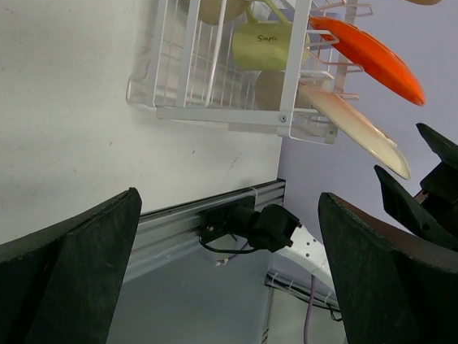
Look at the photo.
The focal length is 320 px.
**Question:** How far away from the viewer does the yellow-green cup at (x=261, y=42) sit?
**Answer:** 510 millimeters

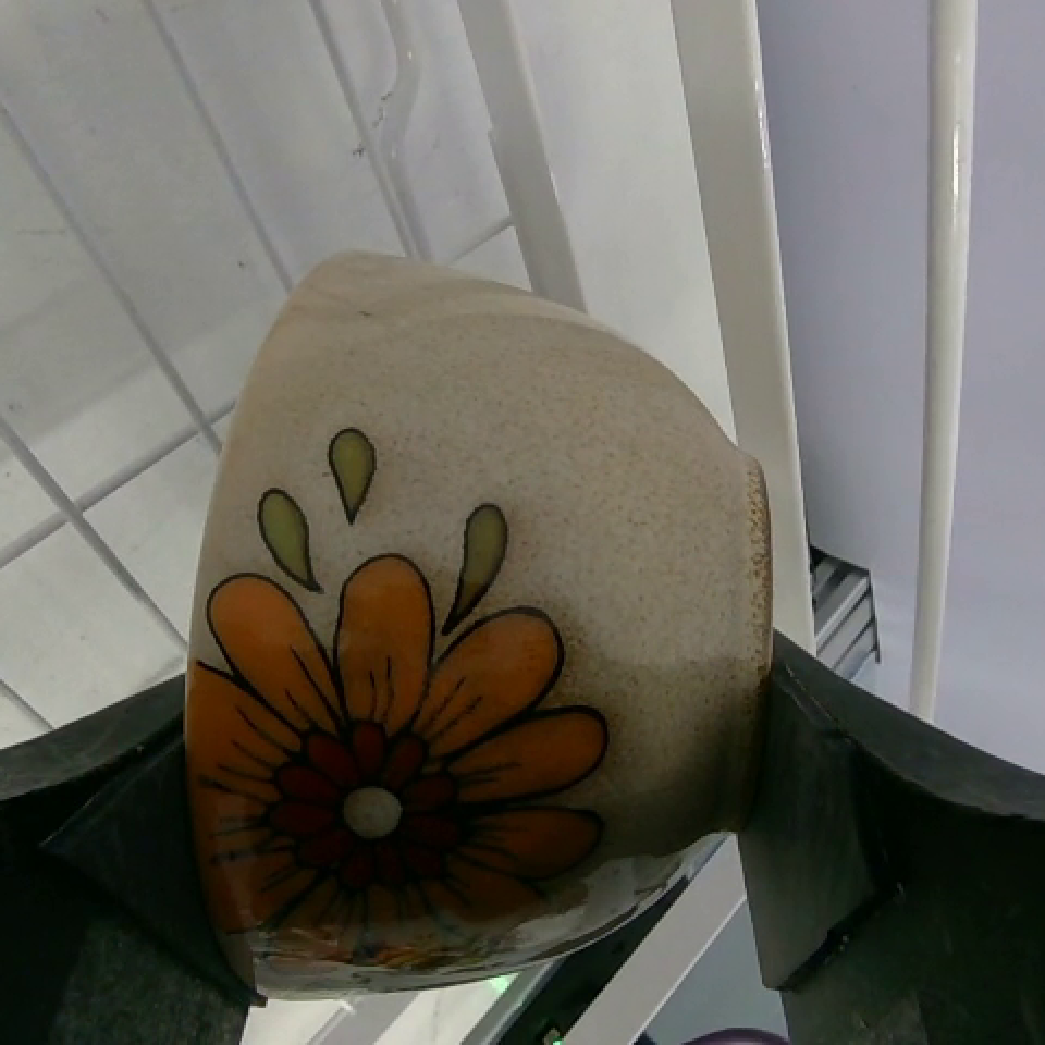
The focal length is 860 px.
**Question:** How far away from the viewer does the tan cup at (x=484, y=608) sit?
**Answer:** 92 millimeters

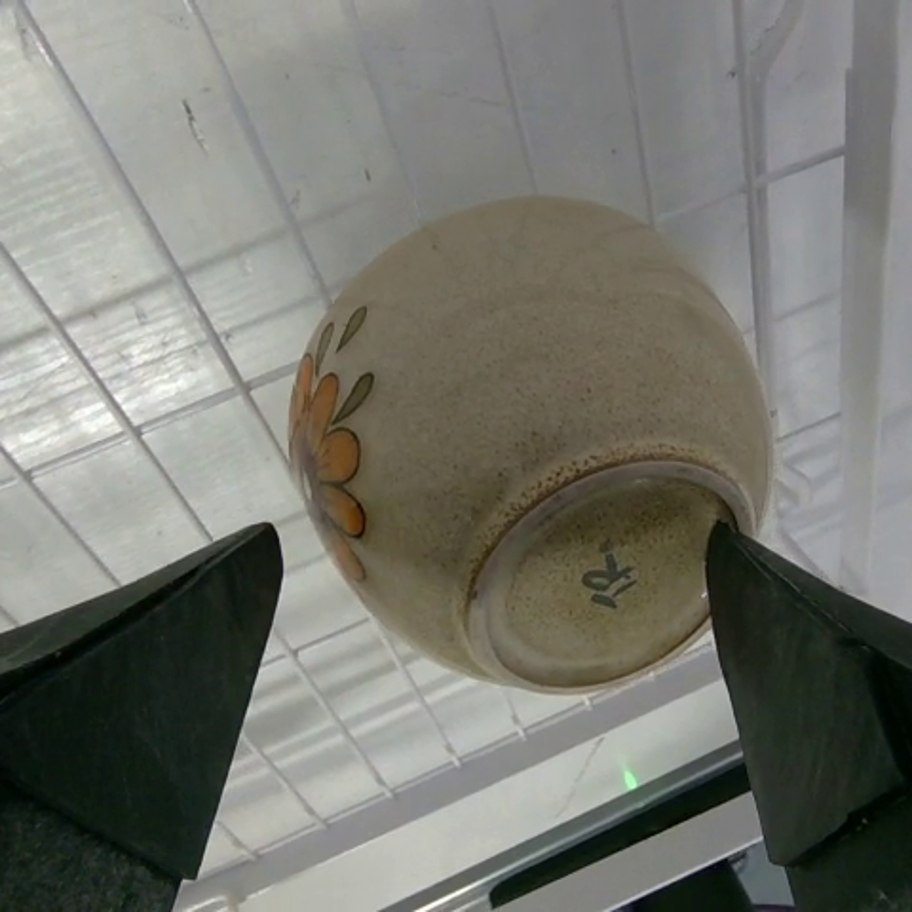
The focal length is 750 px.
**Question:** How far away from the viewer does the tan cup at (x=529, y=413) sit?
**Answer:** 127 millimeters

